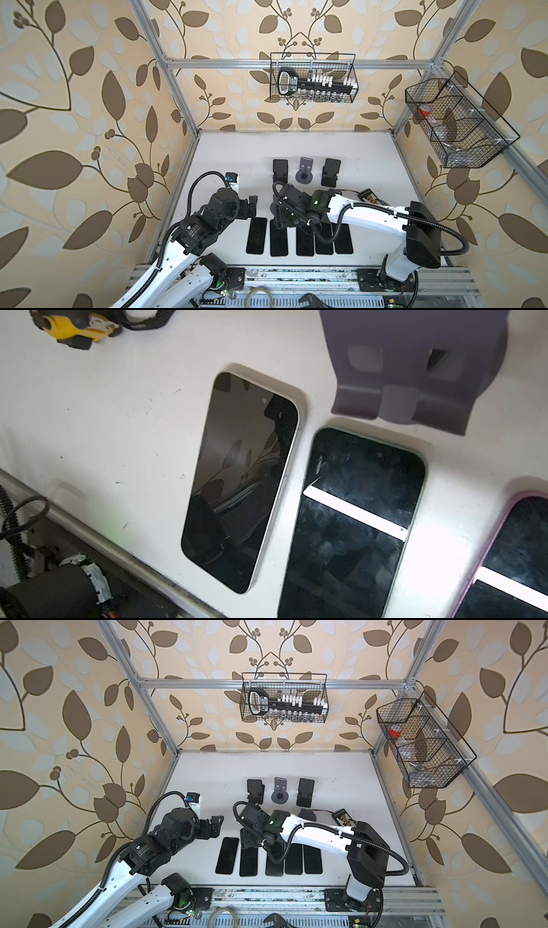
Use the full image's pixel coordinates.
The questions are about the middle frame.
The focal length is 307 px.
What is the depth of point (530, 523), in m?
0.154
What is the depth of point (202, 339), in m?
0.222
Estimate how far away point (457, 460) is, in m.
0.171
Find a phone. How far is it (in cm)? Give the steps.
Location: (350, 543)
Endpoints: (294, 534), (397, 565)
Size in the image = sqrt((397 - 294)^2 + (565 - 534)^2) = 108 px
Physical size ≈ 6.9 cm
Distance from the camera = focal length * physical size / size in the image = 307 * 6.9 / 108 = 19.6 cm
